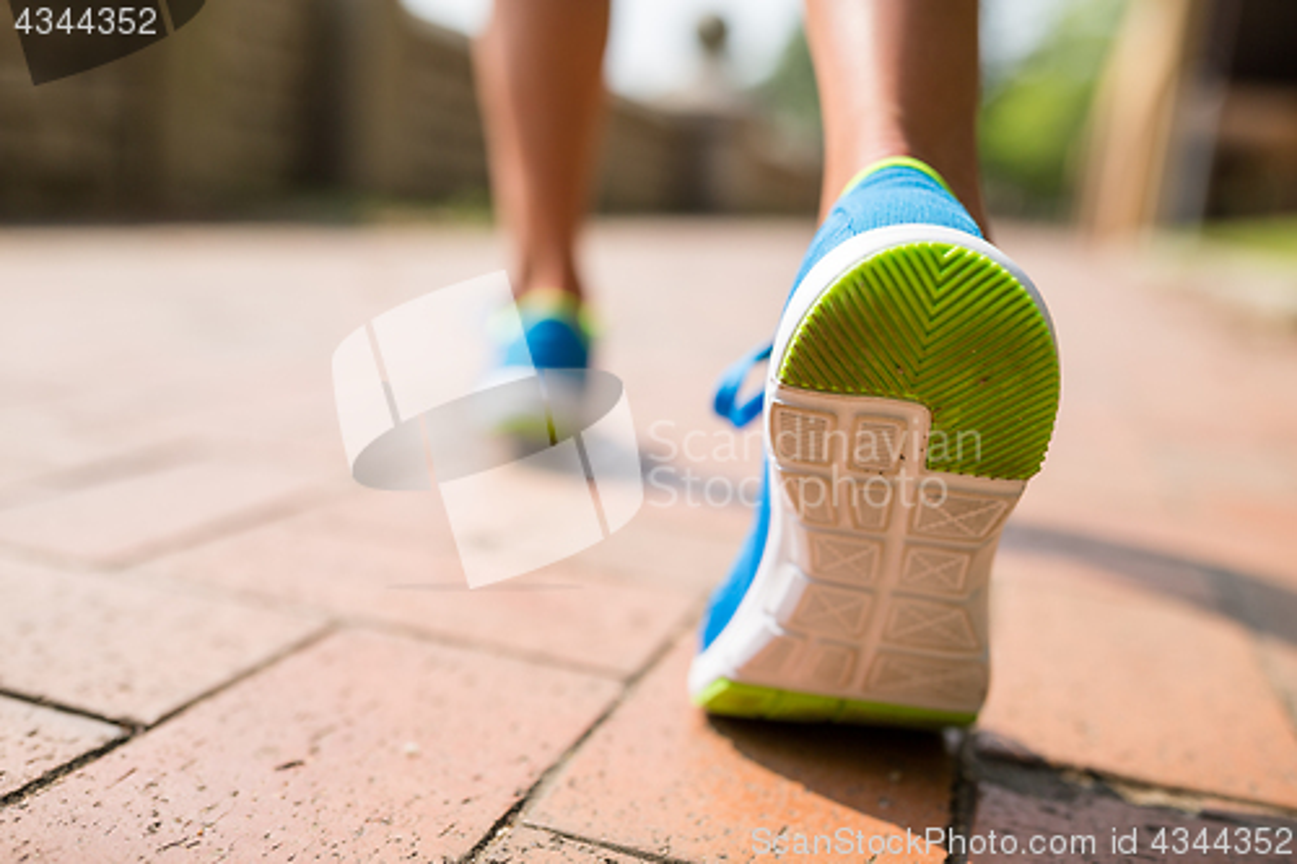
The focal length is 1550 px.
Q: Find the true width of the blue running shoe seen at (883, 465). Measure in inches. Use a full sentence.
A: The width across the blue running shoe seen at (883, 465) works out to 3.9 inches.
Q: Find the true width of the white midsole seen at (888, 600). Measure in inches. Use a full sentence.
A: The width across the white midsole seen at (888, 600) works out to 3.0 inches.
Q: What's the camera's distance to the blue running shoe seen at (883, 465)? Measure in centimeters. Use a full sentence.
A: From the lens, the blue running shoe seen at (883, 465) is about 49.2 centimeters away.
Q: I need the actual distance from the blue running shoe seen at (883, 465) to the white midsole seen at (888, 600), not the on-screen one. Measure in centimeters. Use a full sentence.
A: The Euclidean distance from the blue running shoe seen at (883, 465) to the white midsole seen at (888, 600) measures 5.1 centimeters.
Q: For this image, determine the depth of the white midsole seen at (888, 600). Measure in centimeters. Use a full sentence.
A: Measured from the camera, the white midsole seen at (888, 600) is 51.5 centimeters away.
